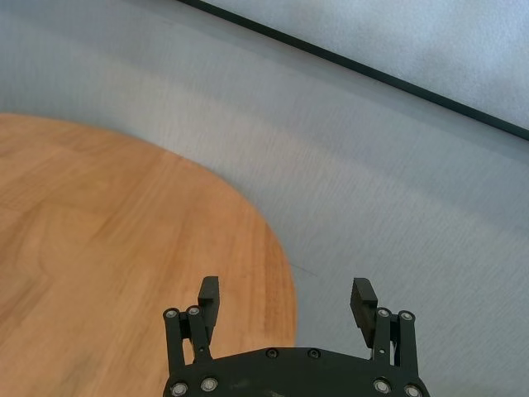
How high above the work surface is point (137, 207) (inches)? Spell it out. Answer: Zero inches.
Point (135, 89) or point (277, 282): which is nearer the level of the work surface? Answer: Point (277, 282).
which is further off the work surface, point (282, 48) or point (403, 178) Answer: Point (282, 48).
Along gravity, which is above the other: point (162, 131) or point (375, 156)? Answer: Point (375, 156).
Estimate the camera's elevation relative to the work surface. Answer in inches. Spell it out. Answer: Ten inches.
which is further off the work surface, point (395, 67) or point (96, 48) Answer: Point (395, 67).
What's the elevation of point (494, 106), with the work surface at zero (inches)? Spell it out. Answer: Ten inches.
